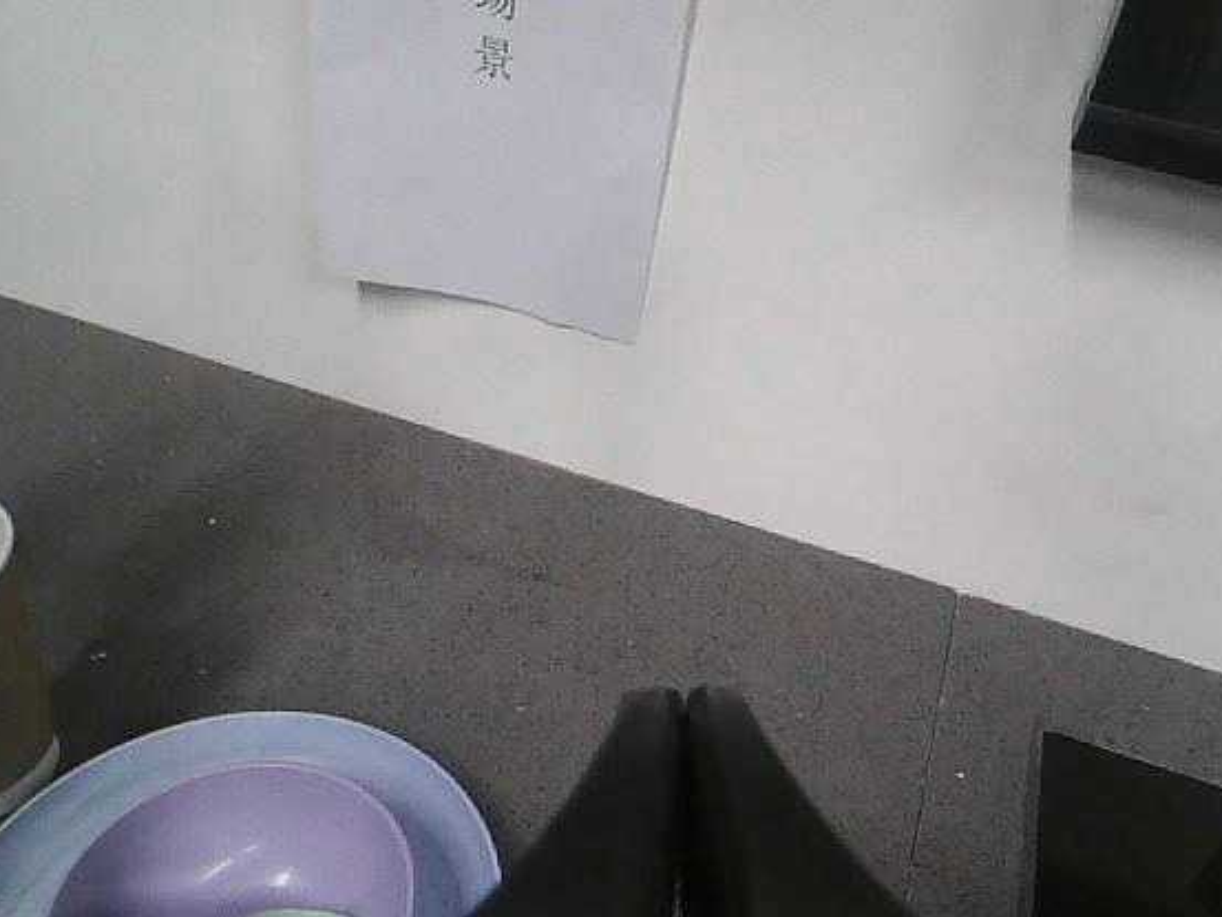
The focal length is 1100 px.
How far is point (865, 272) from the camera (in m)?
0.627
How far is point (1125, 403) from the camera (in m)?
0.623
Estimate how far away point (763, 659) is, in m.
0.656
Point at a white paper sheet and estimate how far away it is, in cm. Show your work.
Location: (504, 153)
Edges: (314, 171), (666, 171)
Apparent size = 666 − 314 = 352 px
Physical size ≈ 21.6 cm
Depth = focal length × physical size ÷ apparent size = 1100 × 21.6 ÷ 352 = 67.5 cm
